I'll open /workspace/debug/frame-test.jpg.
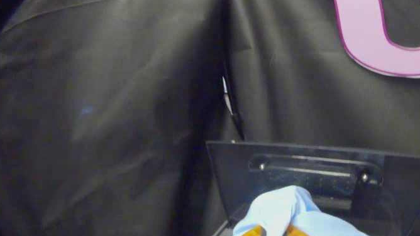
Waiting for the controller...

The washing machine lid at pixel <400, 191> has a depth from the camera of 16.0 centimetres.
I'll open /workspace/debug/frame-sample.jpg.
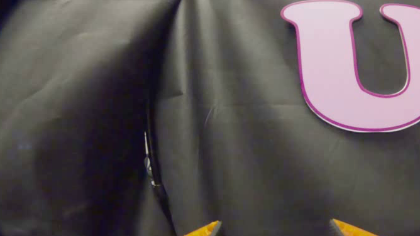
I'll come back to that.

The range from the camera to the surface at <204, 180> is 35.8 centimetres.
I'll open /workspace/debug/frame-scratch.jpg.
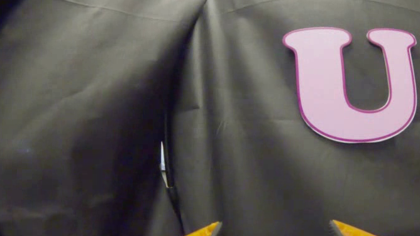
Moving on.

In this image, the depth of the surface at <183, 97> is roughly 41.0 centimetres.
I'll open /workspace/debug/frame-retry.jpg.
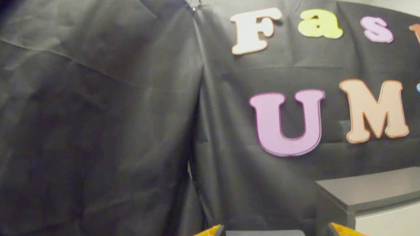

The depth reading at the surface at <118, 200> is 43.9 centimetres.
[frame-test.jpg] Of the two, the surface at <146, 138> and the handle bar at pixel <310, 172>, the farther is the surface at <146, 138>.
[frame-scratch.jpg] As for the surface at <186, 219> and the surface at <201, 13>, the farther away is the surface at <201, 13>.
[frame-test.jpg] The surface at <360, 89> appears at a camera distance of 35.9 centimetres.
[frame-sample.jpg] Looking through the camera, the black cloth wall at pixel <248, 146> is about 34.6 centimetres away.
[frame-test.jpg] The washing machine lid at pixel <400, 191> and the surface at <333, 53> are 35.6 centimetres apart.
